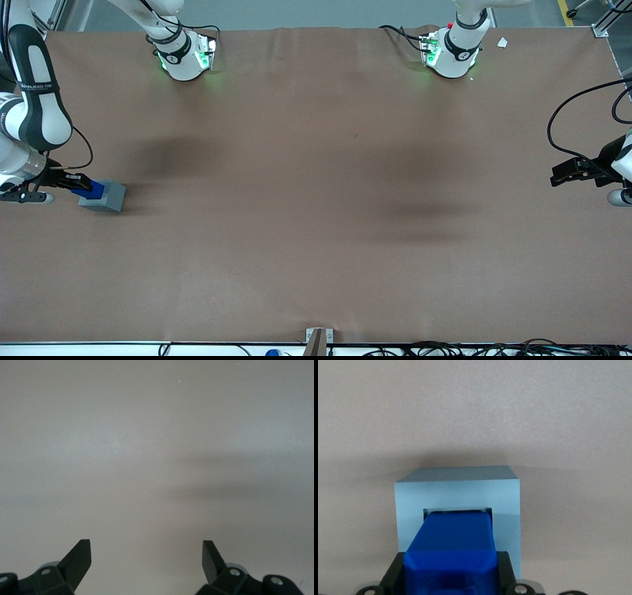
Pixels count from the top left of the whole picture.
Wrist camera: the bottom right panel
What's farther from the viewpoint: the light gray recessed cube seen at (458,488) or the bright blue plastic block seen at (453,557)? the light gray recessed cube
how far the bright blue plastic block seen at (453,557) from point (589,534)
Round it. about 20 centimetres
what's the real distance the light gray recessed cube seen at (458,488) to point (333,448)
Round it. about 15 centimetres
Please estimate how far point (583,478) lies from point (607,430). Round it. about 5 centimetres
